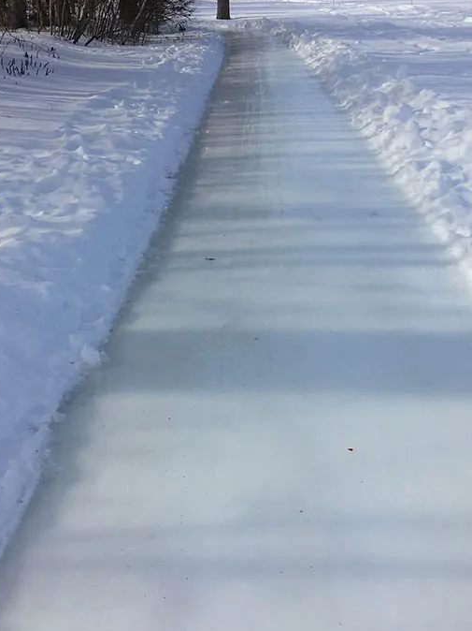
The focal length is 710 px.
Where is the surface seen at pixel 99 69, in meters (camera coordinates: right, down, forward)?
(-2.86, -5.17, 15.35)

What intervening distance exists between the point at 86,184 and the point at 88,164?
834 mm

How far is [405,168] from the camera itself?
729cm

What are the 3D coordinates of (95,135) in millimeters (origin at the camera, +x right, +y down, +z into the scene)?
(-1693, -2181, 8818)

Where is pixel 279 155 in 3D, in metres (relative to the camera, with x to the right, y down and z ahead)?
(0.51, -1.85, 8.32)

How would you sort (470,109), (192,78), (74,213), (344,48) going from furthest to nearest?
(344,48), (192,78), (470,109), (74,213)

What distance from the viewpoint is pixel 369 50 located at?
1829 cm

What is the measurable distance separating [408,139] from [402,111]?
1.62 m

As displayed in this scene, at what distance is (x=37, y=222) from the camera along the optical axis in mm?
5769

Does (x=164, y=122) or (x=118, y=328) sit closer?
(x=118, y=328)

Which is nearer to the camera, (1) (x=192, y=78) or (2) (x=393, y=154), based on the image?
(2) (x=393, y=154)

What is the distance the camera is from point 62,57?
639 inches

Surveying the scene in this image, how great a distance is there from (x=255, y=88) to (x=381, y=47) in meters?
7.24

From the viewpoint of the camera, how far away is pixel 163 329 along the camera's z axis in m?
4.41

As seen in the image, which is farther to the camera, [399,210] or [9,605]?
[399,210]

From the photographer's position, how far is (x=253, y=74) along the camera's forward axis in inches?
629

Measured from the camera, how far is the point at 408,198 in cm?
651

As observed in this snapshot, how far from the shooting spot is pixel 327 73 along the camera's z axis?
14866mm

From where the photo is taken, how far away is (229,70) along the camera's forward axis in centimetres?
1712

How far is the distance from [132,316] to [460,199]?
322cm

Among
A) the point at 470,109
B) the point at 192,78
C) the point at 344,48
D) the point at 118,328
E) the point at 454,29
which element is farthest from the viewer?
the point at 454,29

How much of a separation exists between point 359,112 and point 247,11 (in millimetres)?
39209

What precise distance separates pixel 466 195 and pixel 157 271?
2895 mm
